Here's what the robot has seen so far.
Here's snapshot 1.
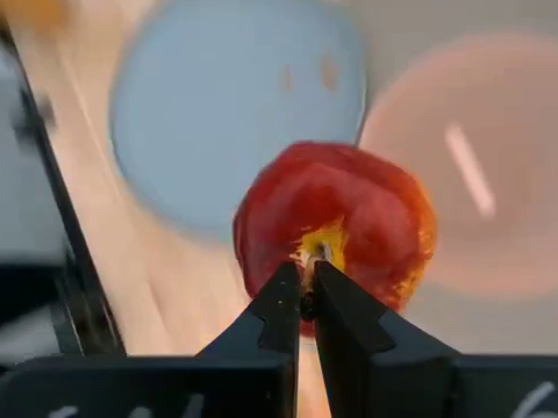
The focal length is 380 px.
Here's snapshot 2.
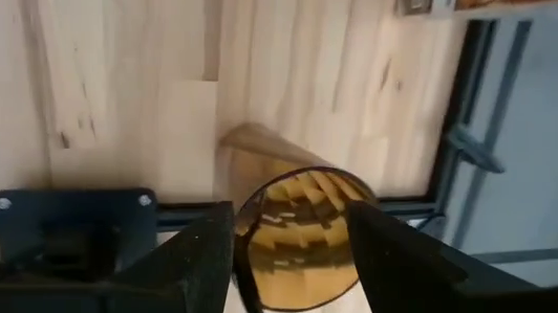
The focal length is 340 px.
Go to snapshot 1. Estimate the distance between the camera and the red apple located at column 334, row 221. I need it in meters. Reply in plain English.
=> The z-distance from the camera to the red apple located at column 334, row 221 is 0.126 m.
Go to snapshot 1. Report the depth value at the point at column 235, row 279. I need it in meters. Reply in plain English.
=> The range from the camera to the point at column 235, row 279 is 0.369 m.
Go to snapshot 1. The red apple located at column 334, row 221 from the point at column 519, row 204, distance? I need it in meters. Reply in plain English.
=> The red apple located at column 334, row 221 and the point at column 519, row 204 sit about 0.244 m from each other.
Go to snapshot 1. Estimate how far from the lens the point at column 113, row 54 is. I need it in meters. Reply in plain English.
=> The camera is separated from the point at column 113, row 54 by 0.427 m.
